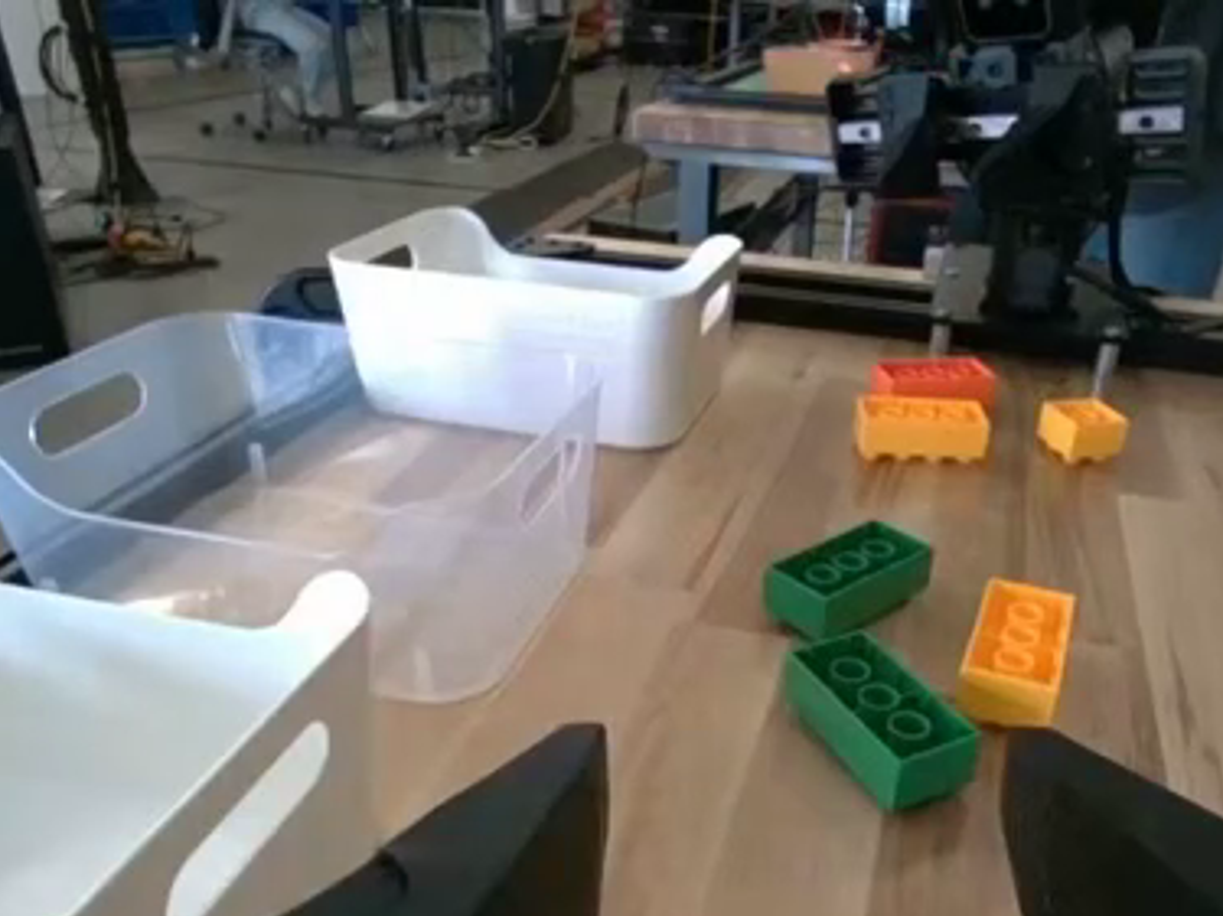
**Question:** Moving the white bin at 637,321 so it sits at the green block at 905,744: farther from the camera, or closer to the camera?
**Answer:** closer

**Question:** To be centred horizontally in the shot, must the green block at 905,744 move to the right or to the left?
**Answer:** left

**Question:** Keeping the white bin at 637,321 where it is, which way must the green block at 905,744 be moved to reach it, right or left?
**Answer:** left

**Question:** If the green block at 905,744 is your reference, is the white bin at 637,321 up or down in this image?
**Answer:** up

